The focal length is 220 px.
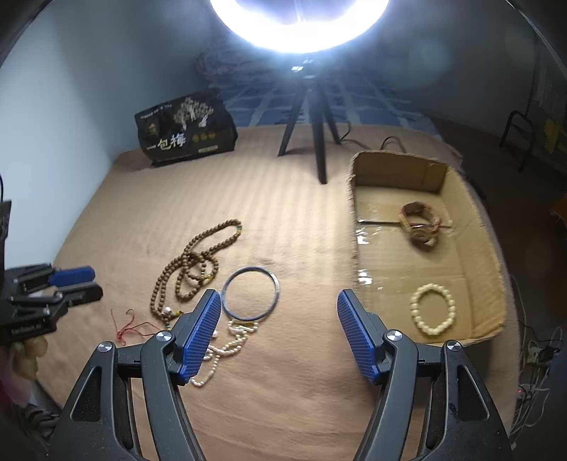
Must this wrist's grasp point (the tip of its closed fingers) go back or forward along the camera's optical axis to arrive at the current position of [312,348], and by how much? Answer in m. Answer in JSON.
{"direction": "forward", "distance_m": 0.075}

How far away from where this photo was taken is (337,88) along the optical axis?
716 millimetres

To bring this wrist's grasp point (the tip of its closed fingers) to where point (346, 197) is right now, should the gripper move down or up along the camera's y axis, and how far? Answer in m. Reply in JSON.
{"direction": "up", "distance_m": 0.096}

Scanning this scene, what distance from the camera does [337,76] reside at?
833 mm

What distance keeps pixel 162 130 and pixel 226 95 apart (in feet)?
1.863

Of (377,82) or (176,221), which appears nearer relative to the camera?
(176,221)

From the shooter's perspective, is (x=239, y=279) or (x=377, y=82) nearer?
(x=239, y=279)

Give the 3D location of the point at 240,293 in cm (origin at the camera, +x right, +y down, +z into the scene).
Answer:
(-4.7, 6.9, 25.4)

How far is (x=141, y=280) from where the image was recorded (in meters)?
0.286

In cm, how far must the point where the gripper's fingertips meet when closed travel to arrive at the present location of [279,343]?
11.4

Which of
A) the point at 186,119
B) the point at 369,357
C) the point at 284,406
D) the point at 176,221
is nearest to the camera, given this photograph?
the point at 369,357

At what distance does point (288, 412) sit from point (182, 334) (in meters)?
0.170

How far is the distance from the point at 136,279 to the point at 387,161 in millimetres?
427

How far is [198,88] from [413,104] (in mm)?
1035

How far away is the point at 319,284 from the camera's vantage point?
247 mm

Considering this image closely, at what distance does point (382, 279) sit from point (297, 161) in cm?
27.1

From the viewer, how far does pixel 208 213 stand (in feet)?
1.136

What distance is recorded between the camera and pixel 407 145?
1.298 ft

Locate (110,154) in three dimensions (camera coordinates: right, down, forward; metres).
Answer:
(-0.573, -0.277, 0.540)

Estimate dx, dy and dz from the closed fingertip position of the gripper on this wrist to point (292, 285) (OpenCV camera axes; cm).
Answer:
(1.4, 2.1, 12.2)

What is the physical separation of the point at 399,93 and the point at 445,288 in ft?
2.876

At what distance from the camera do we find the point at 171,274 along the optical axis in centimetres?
28.4

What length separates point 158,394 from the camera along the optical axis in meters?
0.044

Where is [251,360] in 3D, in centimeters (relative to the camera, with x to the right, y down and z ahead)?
(-3.0, 13.2, 20.5)

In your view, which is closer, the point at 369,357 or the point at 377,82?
the point at 369,357

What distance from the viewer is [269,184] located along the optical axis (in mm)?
369

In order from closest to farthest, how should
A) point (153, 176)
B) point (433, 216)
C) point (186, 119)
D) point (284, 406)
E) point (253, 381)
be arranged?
point (284, 406)
point (253, 381)
point (433, 216)
point (186, 119)
point (153, 176)
